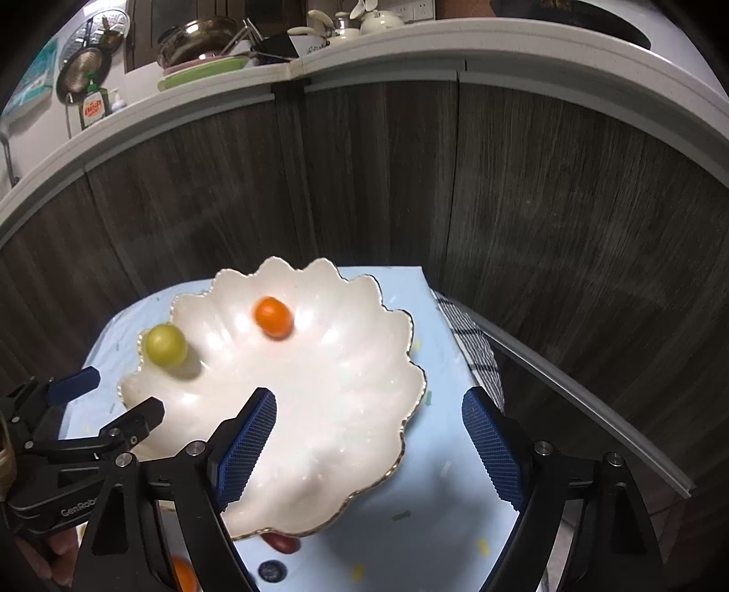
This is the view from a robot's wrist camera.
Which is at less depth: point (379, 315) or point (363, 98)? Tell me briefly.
In the comparison between point (379, 315) and point (363, 98), the closer to the camera is point (379, 315).
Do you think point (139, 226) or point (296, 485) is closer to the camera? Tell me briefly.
Comparing point (139, 226) with point (296, 485), the nearer to the camera is point (296, 485).
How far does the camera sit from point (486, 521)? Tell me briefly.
The distance from the camera to point (486, 521) is 15.9cm.
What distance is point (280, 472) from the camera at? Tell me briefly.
The distance between the lens and point (280, 472) is 19.8cm.
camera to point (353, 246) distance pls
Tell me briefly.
Point (353, 246) lies at roughly 56.0cm from the camera.
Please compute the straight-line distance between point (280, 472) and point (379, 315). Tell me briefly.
The segment joining point (280, 472) and point (379, 315) has a length of 16.6cm.
